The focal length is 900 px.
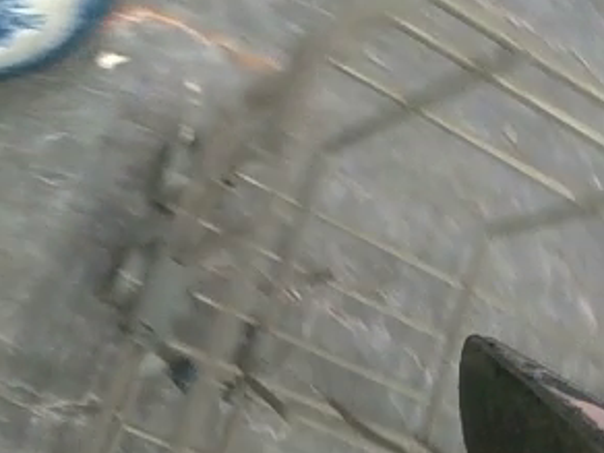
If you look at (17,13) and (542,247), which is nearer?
(17,13)

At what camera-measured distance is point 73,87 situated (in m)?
0.376

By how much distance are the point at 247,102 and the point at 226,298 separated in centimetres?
9.2

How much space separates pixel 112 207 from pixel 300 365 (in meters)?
0.111

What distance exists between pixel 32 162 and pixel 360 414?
7.37 inches

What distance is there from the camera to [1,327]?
348 mm

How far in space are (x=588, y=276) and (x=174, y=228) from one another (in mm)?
232

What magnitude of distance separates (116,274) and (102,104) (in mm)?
74

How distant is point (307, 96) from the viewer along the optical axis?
16.68 inches

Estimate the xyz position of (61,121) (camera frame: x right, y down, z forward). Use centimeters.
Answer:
(-10.3, -4.5, 37.2)

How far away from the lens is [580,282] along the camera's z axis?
0.488 metres

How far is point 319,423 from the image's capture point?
407 mm

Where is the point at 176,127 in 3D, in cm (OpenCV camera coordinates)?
(-5.7, -4.4, 39.6)

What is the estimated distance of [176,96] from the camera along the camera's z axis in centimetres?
39.8

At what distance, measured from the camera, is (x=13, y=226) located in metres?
0.357

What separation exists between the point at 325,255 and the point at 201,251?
62mm

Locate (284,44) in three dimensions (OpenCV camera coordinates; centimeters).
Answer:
(-1.0, -8.6, 42.7)

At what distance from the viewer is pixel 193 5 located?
40.8cm

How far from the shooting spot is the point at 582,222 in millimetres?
494
